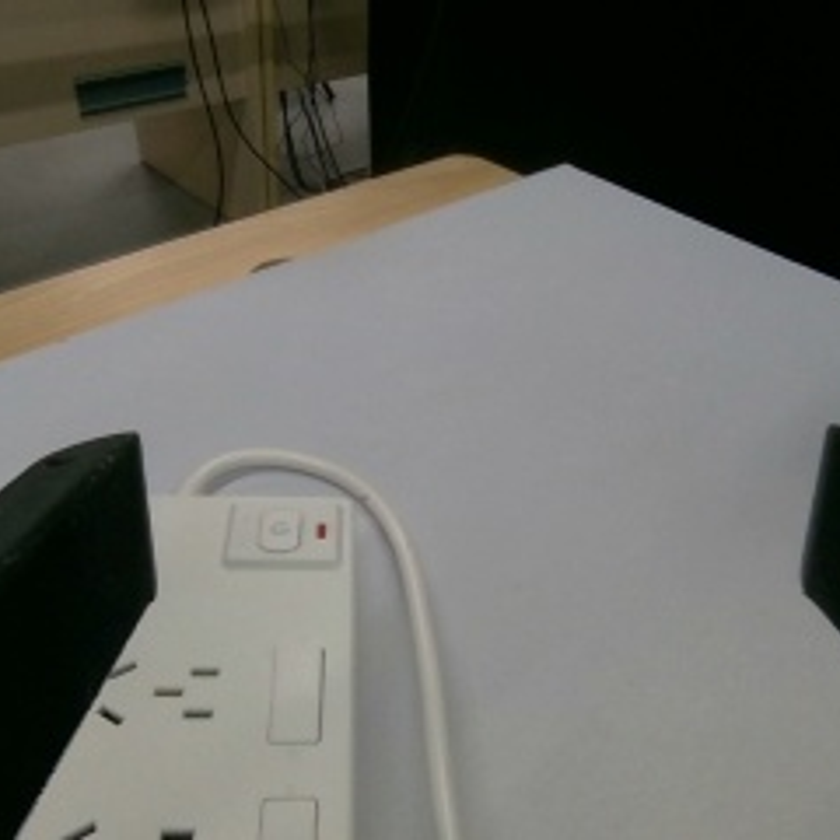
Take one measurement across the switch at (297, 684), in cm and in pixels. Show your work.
Actual size ≈ 2.8 cm
Edge pixels: (294, 744), (299, 646)
Size in the image = √((299 − 294)² + (744 − 646)²) = 98 px
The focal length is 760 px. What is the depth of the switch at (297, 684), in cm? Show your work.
Depth = focal length × actual size ÷ size in the image = 760 × 2.8 ÷ 98 = 21.7 cm
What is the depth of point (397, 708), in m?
0.24
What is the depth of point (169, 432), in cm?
32.7
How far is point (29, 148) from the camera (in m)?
2.06
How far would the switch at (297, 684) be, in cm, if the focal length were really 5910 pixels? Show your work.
Depth = focal length × actual size ÷ size in the image = 5910 × 2.8 ÷ 98 = 168.9 cm
